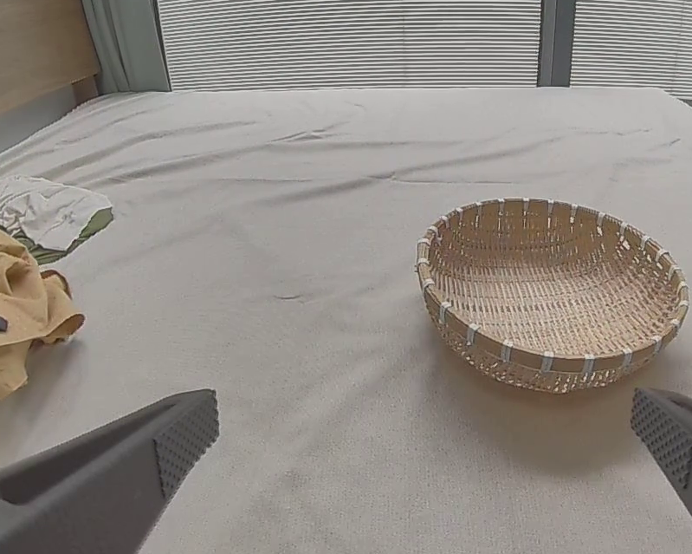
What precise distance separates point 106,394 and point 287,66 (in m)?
1.285

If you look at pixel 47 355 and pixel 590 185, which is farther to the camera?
pixel 590 185

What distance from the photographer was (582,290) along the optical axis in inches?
18.90

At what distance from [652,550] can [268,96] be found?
137.1cm

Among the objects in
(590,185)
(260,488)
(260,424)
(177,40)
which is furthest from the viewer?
(177,40)

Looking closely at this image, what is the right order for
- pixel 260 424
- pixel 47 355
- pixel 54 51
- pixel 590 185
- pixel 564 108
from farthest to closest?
pixel 54 51
pixel 564 108
pixel 590 185
pixel 47 355
pixel 260 424

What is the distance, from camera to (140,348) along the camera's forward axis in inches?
19.72

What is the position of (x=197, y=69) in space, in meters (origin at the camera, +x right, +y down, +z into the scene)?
(-0.561, -0.716, 1.491)

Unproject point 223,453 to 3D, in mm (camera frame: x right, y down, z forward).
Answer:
(-107, 154, 389)

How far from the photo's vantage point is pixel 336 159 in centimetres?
85.0

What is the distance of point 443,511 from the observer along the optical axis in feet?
1.057

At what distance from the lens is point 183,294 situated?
0.571m

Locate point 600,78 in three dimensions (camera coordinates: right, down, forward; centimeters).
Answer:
(80.7, -60.8, 118.1)

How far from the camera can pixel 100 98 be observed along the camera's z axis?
142.2cm

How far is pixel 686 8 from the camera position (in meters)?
0.973

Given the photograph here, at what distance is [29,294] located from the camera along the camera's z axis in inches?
16.63

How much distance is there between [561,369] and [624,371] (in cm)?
5.6

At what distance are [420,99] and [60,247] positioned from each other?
934mm

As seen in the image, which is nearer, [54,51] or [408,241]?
[408,241]

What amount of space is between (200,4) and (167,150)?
0.756 meters

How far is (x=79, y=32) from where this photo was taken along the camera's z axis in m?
1.321

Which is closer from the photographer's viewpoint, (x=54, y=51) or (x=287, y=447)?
(x=287, y=447)

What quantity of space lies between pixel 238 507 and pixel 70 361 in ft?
0.913
